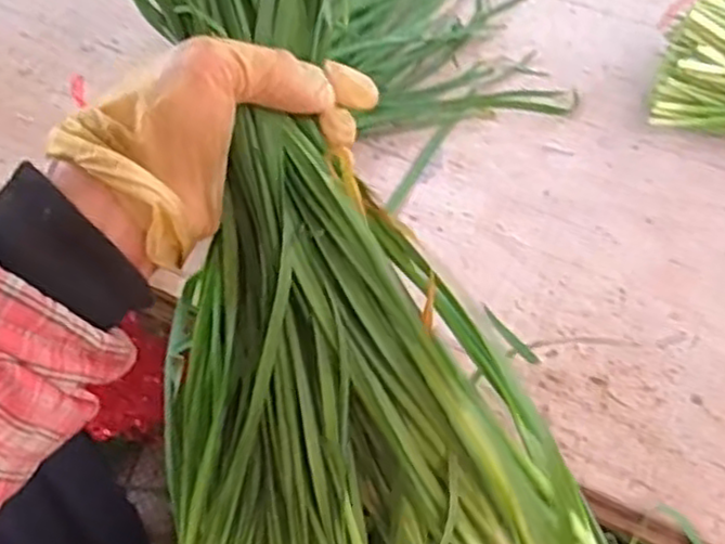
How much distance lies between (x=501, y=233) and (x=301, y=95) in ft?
1.04

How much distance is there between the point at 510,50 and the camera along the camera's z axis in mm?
723

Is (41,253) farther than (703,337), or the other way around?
(703,337)

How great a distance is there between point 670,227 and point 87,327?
1.534 feet

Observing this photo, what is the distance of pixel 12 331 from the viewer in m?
0.27

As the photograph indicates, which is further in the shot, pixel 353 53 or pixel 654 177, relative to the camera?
pixel 353 53

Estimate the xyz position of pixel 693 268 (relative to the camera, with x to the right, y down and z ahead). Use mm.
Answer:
(256, -2, 566)

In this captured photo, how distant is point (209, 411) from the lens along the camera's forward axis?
0.36 metres

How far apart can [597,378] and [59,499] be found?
1.248 feet

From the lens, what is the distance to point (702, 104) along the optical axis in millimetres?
616

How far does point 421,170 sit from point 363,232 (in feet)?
1.10

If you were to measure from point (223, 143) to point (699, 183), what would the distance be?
46.0 cm

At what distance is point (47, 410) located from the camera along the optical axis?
28.6 cm

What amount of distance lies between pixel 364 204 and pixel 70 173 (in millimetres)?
112

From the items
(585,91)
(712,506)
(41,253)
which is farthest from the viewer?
(585,91)

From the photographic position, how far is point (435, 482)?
1.076ft

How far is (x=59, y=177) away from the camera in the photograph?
281 millimetres

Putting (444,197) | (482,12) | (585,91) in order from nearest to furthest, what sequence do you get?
(444,197) < (585,91) < (482,12)

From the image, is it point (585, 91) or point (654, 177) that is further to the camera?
point (585, 91)

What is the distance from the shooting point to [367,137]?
663 millimetres

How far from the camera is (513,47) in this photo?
0.72 m

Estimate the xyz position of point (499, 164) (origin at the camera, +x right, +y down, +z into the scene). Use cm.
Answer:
(11.7, -8.9, 64.1)

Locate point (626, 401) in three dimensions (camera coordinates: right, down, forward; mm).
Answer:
(185, 91, 505)
